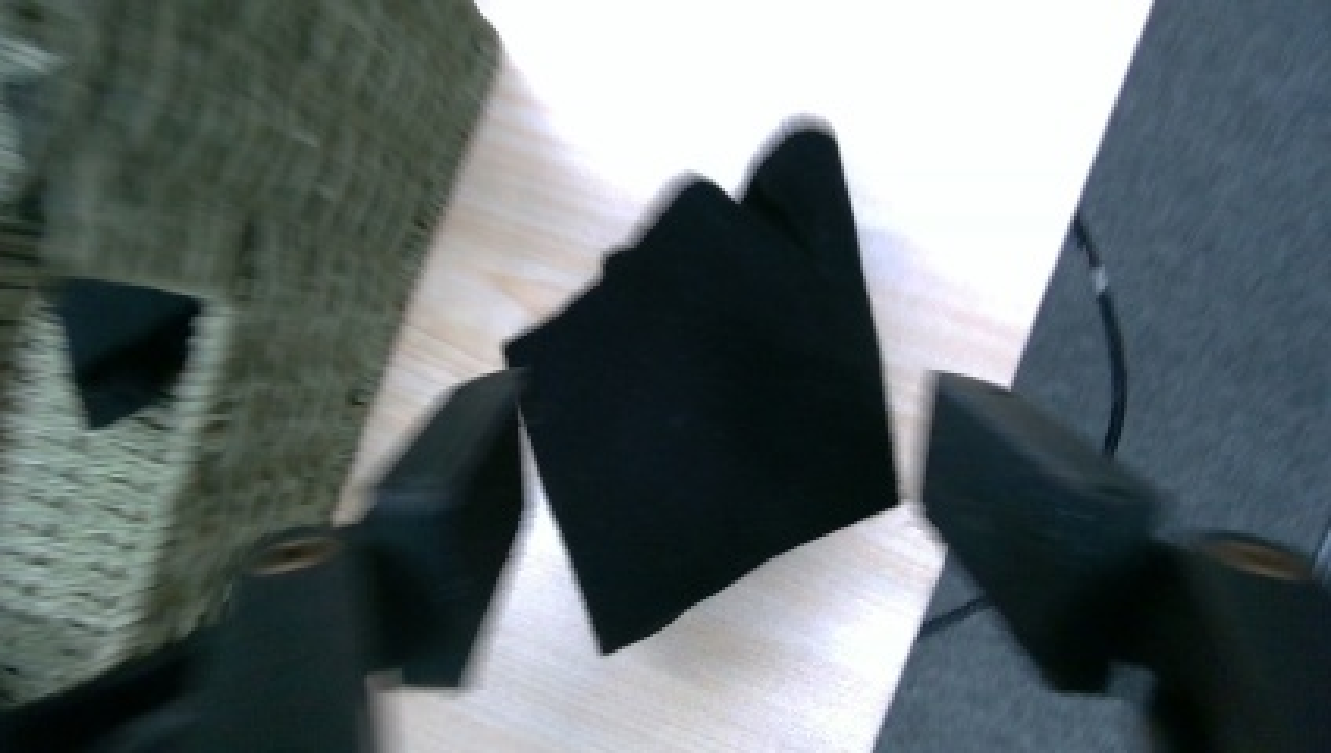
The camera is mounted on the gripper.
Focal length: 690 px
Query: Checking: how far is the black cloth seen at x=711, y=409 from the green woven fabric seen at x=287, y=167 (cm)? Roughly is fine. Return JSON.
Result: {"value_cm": 11}
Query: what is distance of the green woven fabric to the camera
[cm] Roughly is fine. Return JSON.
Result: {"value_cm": 13}
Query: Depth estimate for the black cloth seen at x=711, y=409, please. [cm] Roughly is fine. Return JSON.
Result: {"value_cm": 19}
